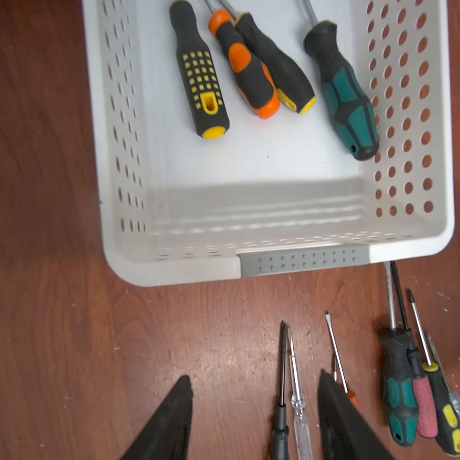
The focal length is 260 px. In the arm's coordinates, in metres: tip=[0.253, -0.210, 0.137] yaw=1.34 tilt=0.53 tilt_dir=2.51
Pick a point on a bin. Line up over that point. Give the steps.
Bin: pixel (173, 275)
Spot straight below the gripper: (221, 300)
Error right in the image ≈ -0.032 m
Error up in the image ≈ 0.032 m
Image right, in the arm's axes = (cos(yaw), sin(yaw)) = (cos(1.34), sin(1.34)) = (0.229, 0.973)
Image up, in the arm's axes = (-sin(yaw), cos(yaw)) = (-0.973, 0.229)
Move = error right × image right + error up × image up = -0.032 × (0.229, 0.973) + 0.032 × (-0.973, 0.229) = (-0.038, -0.024) m
Goal = tip + move = (0.253, -0.210) + (-0.038, -0.024) = (0.215, -0.234) m
Length of the move = √((-0.038)² + (-0.024)²) = 0.045 m
Lined up to begin with (within 0.02 m)? 0.045 ≥ 0.02, so no
